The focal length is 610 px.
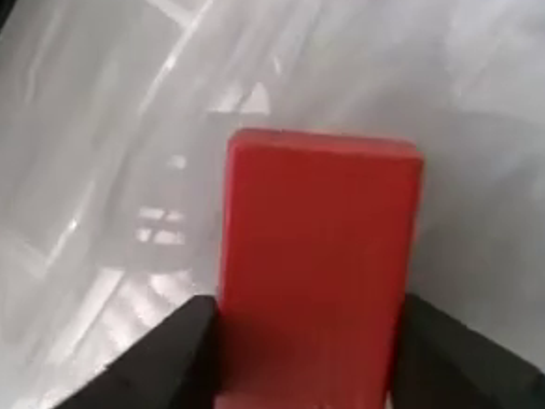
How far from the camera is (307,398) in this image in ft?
0.319

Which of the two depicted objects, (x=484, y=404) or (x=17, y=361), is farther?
(x=17, y=361)

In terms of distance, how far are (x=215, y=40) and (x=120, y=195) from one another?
33 millimetres

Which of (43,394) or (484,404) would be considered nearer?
(484,404)

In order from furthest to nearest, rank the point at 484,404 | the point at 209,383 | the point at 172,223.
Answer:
the point at 172,223 > the point at 209,383 > the point at 484,404

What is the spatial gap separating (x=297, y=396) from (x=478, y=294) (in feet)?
0.122

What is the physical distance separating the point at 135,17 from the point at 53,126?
0.082 feet

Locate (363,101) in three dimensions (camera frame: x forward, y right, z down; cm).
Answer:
(10.2, 1.5, -1.7)

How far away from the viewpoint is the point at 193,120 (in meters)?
0.106

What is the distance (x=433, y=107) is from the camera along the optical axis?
0.332ft

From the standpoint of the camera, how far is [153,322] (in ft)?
0.384

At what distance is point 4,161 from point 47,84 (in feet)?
0.057

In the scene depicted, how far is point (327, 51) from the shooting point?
101 millimetres

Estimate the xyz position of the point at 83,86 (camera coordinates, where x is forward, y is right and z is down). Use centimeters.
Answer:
(10.6, -3.4, -2.1)

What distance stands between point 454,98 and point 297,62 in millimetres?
26

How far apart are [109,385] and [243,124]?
0.052 metres

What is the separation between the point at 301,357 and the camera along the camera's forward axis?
3.77 inches

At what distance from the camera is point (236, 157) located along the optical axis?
0.089 metres

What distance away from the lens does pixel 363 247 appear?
9.1 centimetres

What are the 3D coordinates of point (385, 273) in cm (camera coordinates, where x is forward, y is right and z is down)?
(9.2, 1.7, 1.0)

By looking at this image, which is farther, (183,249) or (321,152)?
(183,249)

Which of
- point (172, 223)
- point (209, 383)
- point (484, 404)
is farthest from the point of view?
point (172, 223)

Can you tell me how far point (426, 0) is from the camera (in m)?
0.097
